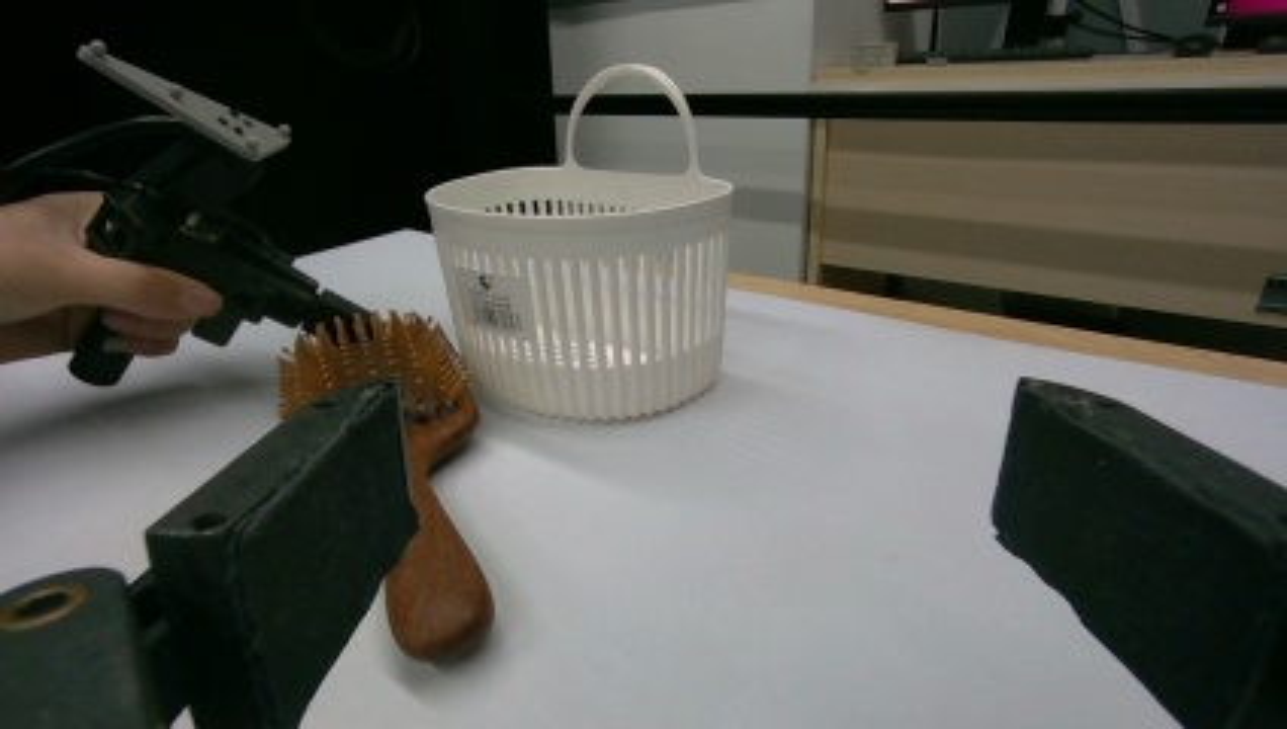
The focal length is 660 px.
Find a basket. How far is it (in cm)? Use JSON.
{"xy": [584, 250], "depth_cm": 27.9}
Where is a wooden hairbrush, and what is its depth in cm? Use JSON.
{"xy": [396, 347], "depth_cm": 34.4}
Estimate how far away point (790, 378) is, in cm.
35.7
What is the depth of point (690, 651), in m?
0.19
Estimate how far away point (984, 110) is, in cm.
96.4
